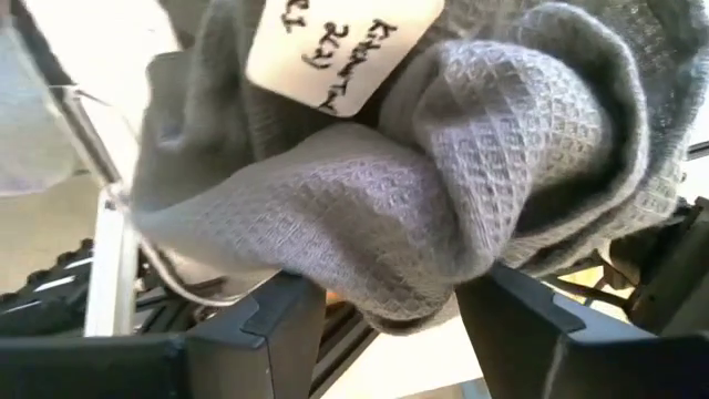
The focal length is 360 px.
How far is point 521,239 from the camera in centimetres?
8.7

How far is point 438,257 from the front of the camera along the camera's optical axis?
0.077 meters

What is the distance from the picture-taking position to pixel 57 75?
0.251m

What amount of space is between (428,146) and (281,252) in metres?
0.040

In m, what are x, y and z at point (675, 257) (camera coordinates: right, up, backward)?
(0.167, -0.030, -0.190)

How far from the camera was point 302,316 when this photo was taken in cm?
7.5

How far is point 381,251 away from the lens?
3.22 inches

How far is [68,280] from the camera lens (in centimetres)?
36.0

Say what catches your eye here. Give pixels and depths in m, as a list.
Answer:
- paper tag [337, 50]: 0.084 m
- waffle-weave grey cloth [444, 166]: 0.075 m

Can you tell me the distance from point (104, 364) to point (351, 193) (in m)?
0.052

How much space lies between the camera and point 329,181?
0.080 meters

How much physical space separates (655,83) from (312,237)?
0.093 meters

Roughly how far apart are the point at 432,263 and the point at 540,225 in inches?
1.16

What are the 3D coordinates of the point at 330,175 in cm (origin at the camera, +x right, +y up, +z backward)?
(-0.7, 0.6, -8.0)

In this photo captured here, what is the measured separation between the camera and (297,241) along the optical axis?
8.2 centimetres
